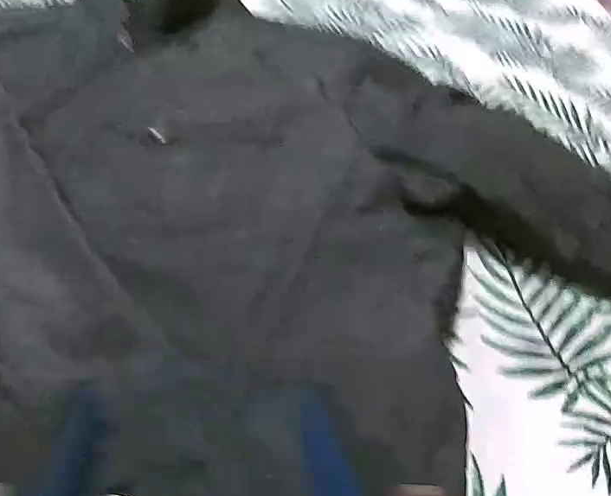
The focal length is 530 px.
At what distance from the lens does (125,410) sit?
0.207m

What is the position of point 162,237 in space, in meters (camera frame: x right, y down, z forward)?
(-0.079, -0.006, 0.293)

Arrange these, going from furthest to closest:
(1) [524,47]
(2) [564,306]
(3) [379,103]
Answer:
1. (1) [524,47]
2. (3) [379,103]
3. (2) [564,306]

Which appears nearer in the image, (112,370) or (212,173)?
(112,370)

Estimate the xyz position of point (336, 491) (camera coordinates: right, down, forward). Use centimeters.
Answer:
(0.6, 4.0, 8.4)

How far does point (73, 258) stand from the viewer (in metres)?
0.261

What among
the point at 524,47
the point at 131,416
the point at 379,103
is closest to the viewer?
the point at 131,416

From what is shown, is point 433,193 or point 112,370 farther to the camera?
point 433,193

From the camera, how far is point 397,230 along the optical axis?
0.317m

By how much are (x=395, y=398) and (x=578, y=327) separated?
0.136 metres

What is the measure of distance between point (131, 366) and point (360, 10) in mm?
497

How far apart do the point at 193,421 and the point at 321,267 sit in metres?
0.111

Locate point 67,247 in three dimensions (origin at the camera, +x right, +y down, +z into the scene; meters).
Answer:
(-0.124, 0.000, 0.266)

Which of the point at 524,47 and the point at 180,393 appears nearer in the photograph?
the point at 180,393

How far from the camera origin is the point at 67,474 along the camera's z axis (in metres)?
0.078

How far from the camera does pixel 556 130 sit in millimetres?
424

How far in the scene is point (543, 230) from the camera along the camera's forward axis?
32.7 centimetres

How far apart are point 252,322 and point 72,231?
112 mm

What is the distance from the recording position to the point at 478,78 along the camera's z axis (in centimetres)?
47.3

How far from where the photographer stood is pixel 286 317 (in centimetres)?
26.1

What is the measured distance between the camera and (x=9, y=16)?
48.2 cm

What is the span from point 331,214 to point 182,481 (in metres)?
0.179

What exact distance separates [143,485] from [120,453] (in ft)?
0.056
